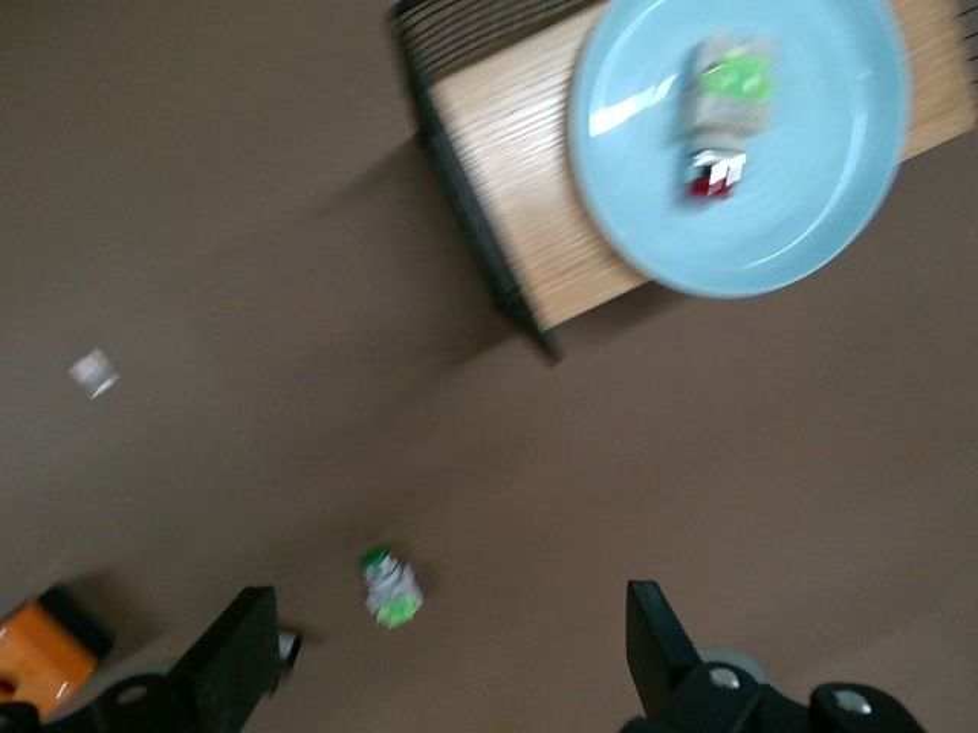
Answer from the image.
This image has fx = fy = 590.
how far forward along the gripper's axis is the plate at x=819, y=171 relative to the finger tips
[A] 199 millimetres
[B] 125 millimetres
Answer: [A] 199 millimetres
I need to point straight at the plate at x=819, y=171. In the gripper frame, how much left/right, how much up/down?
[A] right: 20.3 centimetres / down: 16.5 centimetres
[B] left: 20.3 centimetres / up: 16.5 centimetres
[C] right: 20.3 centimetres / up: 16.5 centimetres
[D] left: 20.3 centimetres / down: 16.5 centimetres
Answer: [C] right: 20.3 centimetres / up: 16.5 centimetres
